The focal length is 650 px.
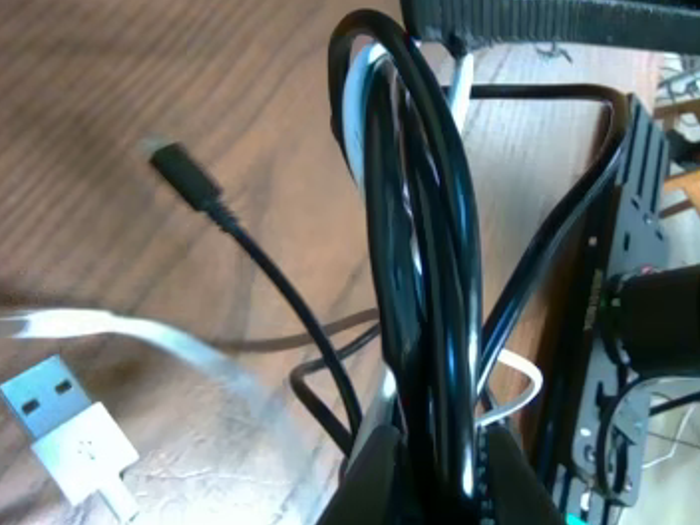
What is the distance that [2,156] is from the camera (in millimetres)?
217

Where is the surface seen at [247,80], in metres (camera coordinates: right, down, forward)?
(-0.042, -0.077, 0.280)

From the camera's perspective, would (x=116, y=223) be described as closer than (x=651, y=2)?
No

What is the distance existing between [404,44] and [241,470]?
192 mm

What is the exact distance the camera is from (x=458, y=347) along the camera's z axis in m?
0.083

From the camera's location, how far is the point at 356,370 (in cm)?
28.7

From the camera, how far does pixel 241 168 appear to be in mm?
270

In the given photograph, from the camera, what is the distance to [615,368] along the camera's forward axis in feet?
1.190

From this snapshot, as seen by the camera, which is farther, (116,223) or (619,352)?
(619,352)

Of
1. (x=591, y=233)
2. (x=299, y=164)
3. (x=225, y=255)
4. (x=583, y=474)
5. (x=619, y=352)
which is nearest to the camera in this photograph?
(x=225, y=255)

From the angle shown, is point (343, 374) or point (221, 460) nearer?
point (221, 460)

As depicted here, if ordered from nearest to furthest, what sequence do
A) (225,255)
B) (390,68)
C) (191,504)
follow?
(390,68) → (191,504) → (225,255)

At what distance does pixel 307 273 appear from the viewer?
0.918 feet

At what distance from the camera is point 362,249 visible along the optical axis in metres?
0.302

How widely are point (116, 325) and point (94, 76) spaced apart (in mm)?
88

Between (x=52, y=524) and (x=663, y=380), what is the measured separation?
0.316 m

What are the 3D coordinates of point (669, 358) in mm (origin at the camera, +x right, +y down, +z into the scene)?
(177, 54, 340)

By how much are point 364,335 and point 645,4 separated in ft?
0.676

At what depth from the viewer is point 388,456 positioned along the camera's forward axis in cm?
8.3

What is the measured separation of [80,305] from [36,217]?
0.101ft

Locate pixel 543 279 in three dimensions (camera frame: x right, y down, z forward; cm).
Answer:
(12.0, 1.1, 38.7)

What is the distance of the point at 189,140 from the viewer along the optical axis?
10.14 inches

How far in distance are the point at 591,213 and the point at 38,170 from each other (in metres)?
0.330
